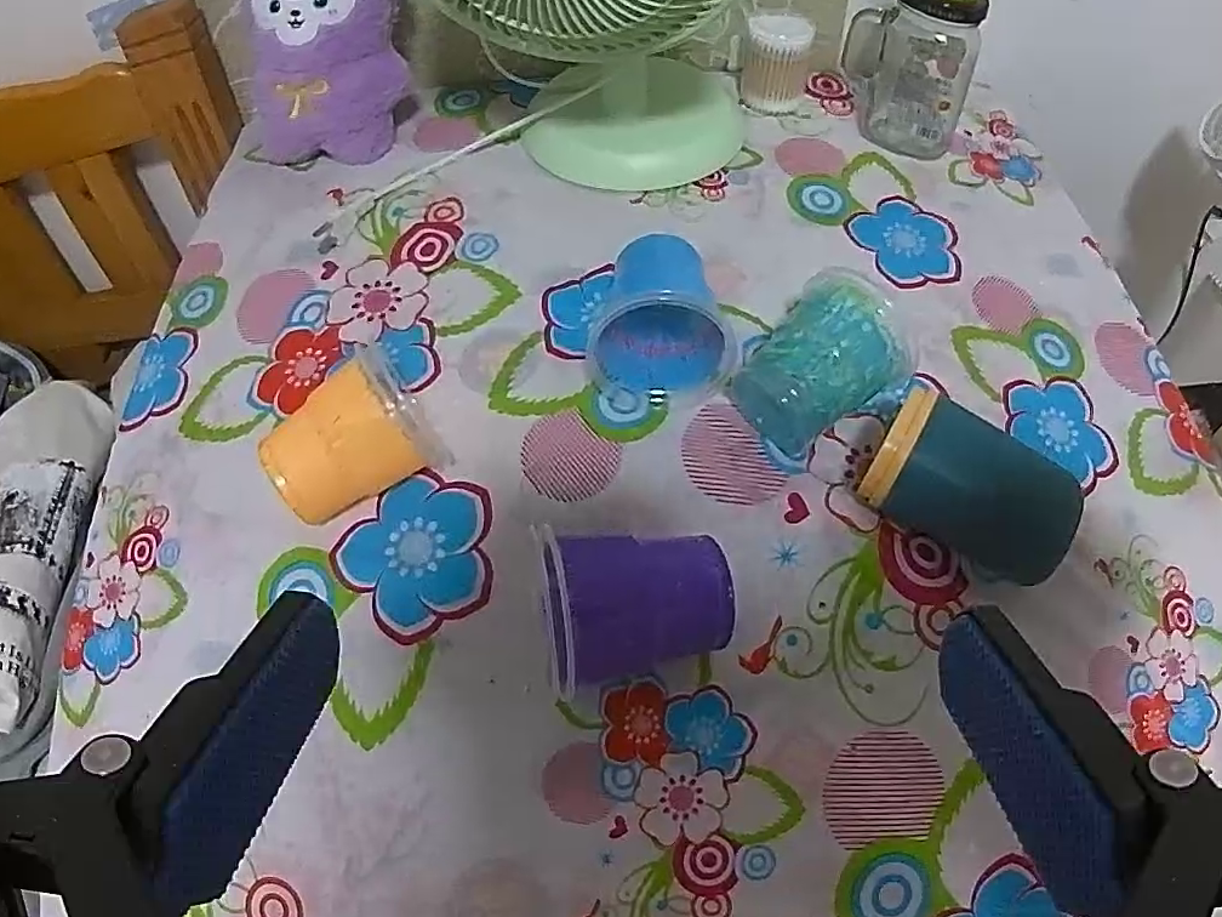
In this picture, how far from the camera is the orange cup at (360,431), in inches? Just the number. 13.2
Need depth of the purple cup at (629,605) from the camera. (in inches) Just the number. 11.1
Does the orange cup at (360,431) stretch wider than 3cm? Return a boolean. true
